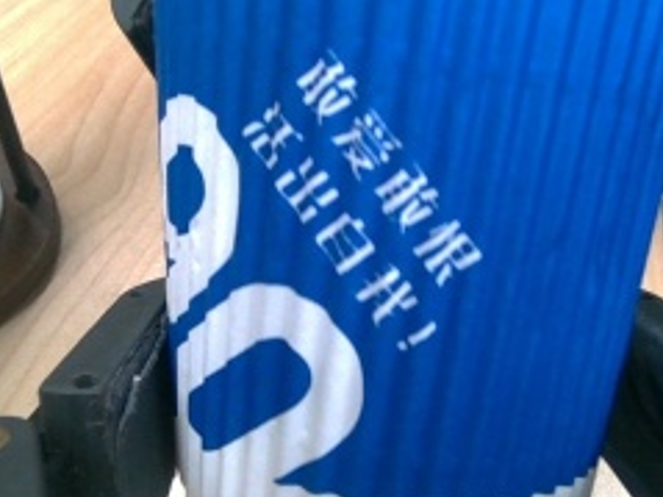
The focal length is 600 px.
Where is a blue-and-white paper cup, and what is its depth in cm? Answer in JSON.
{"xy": [423, 95], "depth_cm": 4.9}
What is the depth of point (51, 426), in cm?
6.6
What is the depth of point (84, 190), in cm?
24.1
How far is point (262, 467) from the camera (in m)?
0.063
